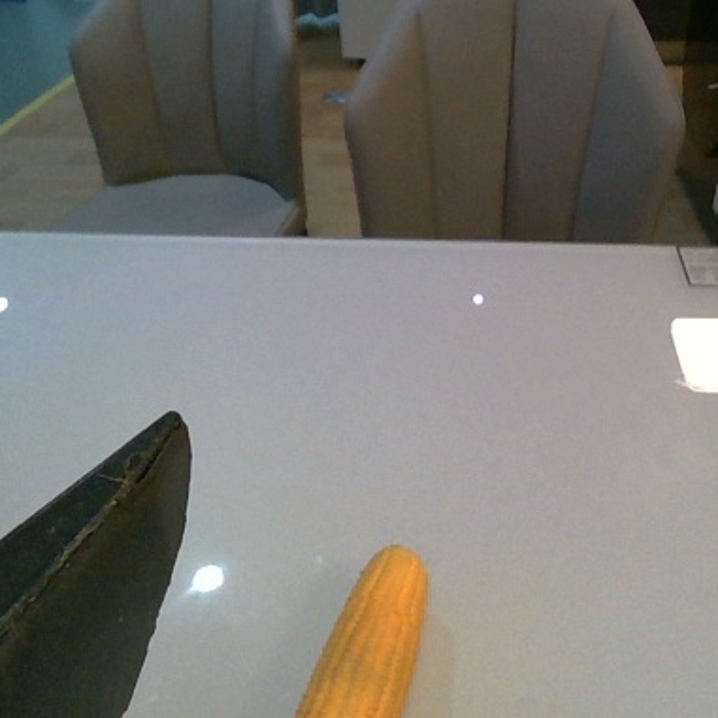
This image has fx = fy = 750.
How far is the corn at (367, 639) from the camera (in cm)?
39.2
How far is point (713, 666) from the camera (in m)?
0.42
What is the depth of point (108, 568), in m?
0.08
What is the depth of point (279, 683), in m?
0.40
